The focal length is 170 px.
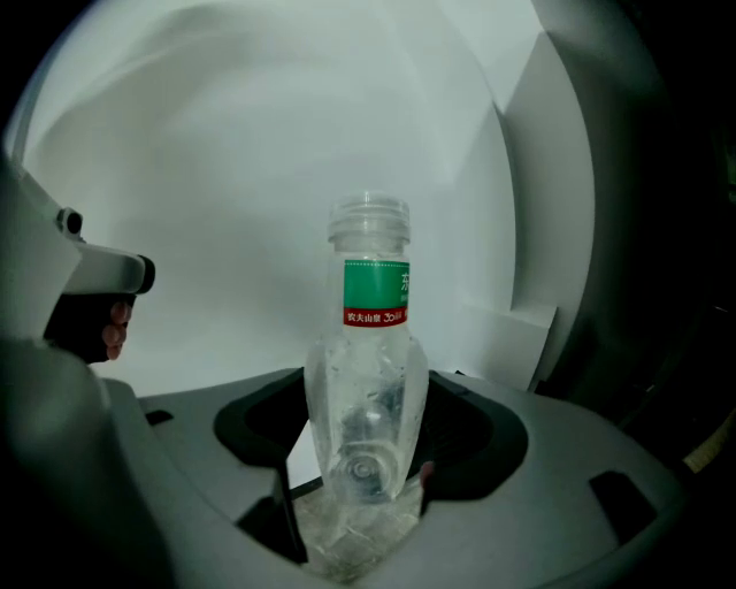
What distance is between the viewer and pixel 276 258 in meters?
0.223

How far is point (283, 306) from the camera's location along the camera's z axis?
0.241 metres

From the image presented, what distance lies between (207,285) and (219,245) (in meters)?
0.055

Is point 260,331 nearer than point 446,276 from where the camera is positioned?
Yes

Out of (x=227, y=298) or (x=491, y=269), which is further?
(x=491, y=269)

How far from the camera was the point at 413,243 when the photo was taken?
0.343 m

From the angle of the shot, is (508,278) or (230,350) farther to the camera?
(508,278)

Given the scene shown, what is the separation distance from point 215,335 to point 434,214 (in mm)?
461

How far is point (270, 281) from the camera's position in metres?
0.226

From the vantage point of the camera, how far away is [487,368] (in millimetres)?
451

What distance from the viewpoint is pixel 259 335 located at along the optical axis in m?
0.229

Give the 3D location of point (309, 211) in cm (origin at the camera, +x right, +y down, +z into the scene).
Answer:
(-8.3, -11.2, 23.3)

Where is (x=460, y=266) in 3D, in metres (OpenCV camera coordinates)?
(0.245, -0.059, 0.424)

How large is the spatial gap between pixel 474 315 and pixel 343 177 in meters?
0.461

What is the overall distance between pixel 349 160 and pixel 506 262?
1.249 feet

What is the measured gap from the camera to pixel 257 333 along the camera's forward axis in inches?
8.96

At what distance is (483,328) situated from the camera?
42.6cm
